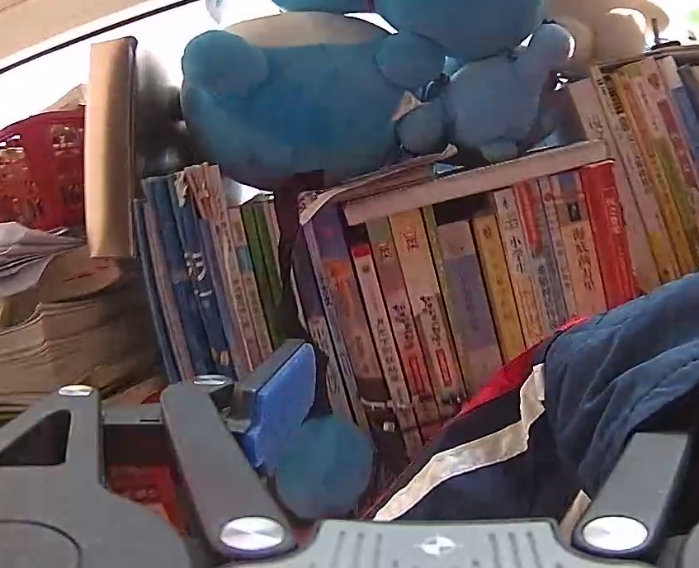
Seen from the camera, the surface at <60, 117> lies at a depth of 435 millimeters.
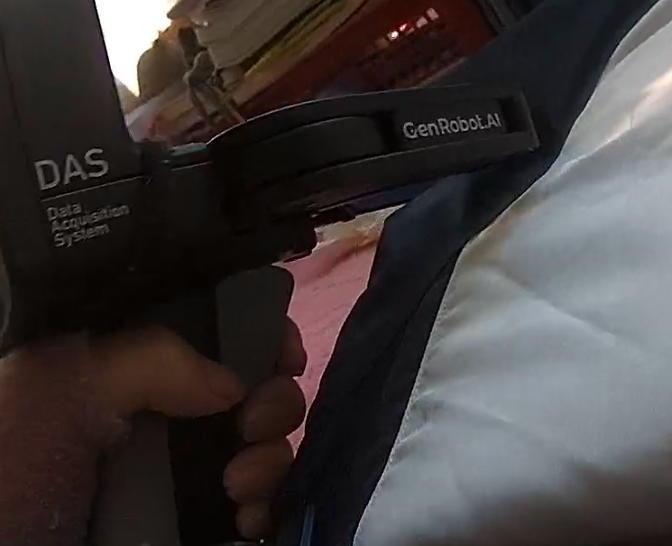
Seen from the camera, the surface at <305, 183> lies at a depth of 145 millimeters.
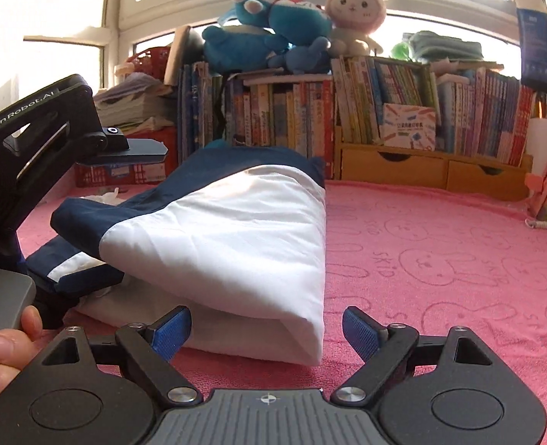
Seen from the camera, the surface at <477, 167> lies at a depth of 508 millimeters.
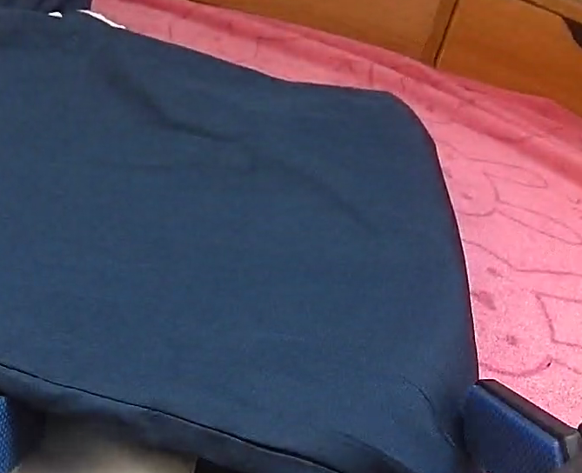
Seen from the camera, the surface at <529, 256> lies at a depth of 280 millimeters.
